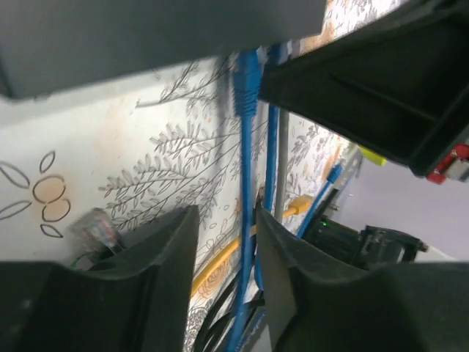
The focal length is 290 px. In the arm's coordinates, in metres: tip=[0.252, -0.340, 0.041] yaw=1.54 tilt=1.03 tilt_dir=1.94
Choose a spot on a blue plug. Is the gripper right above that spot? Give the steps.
Blue plug: at (245, 80)
Going straight down, the gripper lands at: (196, 201)
Gap right in the picture ≈ 0.019 m
Gap up in the picture ≈ 0.064 m
Picture right, in the arm's axes = (cos(yaw), sin(yaw)) = (cos(1.54), sin(1.54)) = (0.031, 1.000)
Picture up, in the arm's axes = (-sin(yaw), cos(yaw)) = (-1.000, 0.031)
Move = gap right · picture right + gap up · picture up = 0.019 · (0.031, 1.000) + 0.064 · (-1.000, 0.031) = (-0.063, 0.021) m
Target = tip + move = (0.252, -0.340) + (-0.063, 0.021) = (0.189, -0.319) m
Distance to move = √((-0.063)² + 0.021²) = 0.066 m
Lined up (within 0.02 m)? 0.066 ≥ 0.02, so no
